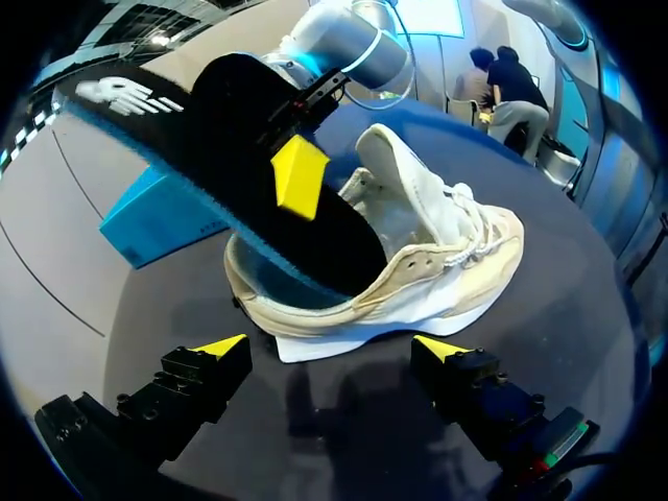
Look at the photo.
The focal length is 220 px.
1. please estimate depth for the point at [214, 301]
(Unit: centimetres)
Roughly 25.8cm.
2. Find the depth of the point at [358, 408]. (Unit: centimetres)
Looks like 15.4cm.
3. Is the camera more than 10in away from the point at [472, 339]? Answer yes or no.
No.
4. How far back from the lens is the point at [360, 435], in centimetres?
About 13.7cm.
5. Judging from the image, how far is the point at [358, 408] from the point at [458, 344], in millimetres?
approx 107mm
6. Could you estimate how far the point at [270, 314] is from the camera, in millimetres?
Looks like 132mm.
